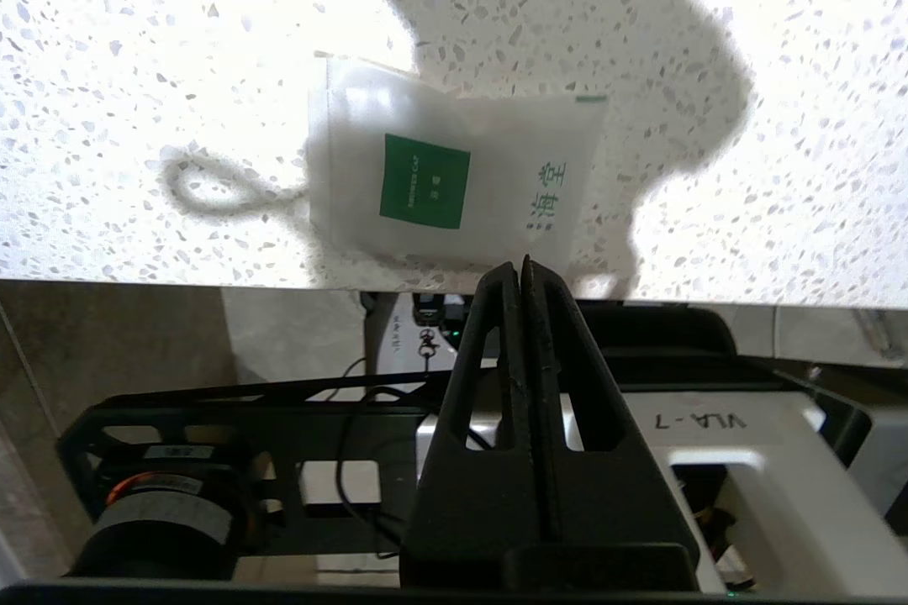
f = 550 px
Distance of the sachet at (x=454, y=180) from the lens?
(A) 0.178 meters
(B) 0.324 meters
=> (A)
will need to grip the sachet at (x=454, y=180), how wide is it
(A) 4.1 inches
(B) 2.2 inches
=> (B)
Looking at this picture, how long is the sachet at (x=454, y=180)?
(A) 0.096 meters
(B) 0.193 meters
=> (A)
